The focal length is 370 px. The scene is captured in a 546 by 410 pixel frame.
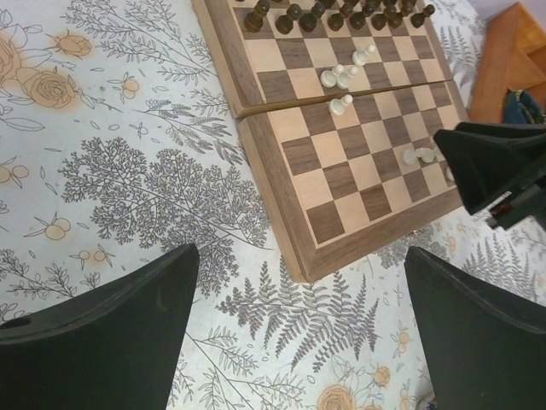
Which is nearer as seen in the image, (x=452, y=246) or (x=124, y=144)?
(x=124, y=144)

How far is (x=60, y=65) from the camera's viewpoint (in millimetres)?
273

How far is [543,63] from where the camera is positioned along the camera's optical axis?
1.706 ft

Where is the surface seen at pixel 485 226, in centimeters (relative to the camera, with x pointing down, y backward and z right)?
(2.8, -44.1, 27.1)

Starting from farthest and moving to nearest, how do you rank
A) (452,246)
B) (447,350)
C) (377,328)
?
(452,246)
(377,328)
(447,350)

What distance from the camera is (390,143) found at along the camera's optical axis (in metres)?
0.361

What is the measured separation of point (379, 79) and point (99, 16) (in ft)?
0.835

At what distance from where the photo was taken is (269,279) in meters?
0.305

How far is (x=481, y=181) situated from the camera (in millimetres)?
277

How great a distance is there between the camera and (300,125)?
318mm

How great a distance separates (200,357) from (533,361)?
24.5cm

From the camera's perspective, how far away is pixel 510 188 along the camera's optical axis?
24.8 cm

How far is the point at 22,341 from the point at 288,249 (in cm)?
24.6

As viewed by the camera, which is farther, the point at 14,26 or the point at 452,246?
the point at 452,246

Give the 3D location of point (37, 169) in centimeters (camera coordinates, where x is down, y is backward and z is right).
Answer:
(-2.3, -25.4, -15.3)

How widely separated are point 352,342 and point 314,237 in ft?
0.354

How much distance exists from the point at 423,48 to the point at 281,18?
0.637 feet

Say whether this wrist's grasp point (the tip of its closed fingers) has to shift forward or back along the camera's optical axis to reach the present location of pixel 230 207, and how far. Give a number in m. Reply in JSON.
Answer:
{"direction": "forward", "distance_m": 0.156}

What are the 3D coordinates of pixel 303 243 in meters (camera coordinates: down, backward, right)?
(0.031, -0.296, 0.025)

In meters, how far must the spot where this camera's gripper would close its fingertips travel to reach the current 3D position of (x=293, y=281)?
0.170

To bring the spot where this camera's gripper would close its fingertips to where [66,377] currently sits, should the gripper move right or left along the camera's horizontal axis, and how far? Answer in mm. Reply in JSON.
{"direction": "left", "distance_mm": 51}

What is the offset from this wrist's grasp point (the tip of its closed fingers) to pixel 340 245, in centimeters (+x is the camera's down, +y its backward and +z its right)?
(1.4, -16.3, 4.6)

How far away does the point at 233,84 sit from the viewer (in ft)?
0.993

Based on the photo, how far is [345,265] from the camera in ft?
1.022

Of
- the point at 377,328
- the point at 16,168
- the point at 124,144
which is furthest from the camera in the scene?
the point at 377,328

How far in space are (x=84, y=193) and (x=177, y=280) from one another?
6.61 inches

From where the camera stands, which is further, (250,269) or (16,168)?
(250,269)
